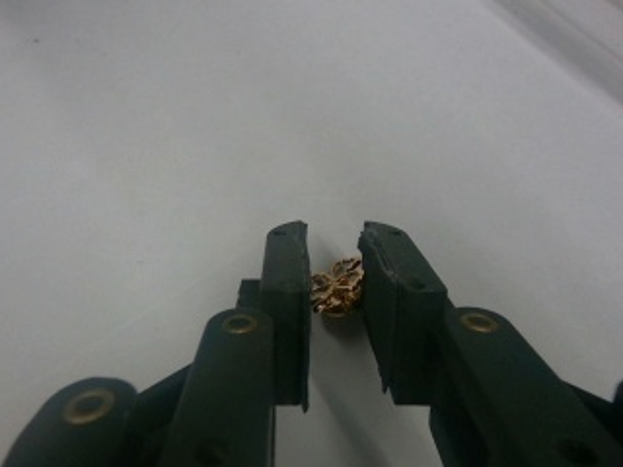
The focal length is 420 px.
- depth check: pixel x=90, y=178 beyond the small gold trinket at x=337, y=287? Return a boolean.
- True
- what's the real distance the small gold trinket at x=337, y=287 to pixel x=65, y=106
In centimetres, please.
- 11.2 cm.
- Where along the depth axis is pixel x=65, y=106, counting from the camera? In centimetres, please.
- 13.7 cm.
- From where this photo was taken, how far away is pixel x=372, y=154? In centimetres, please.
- 13.1 cm.
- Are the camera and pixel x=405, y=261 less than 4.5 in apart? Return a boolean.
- True
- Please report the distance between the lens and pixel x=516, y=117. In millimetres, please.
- 136 mm.
